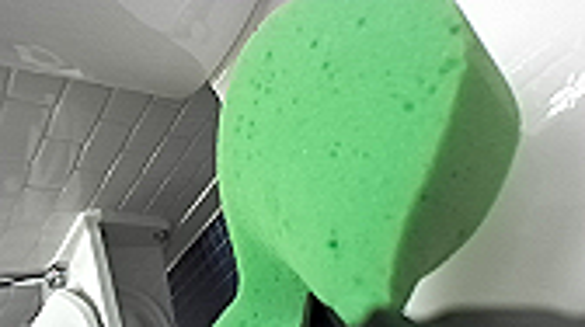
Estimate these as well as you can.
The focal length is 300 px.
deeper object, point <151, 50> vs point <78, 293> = point <78, 293>
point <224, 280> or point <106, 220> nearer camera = point <106, 220>
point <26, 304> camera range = 879 mm
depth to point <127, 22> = 378 mm
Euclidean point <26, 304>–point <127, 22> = 950 mm
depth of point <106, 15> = 365 mm
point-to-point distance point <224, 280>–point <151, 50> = 845 mm
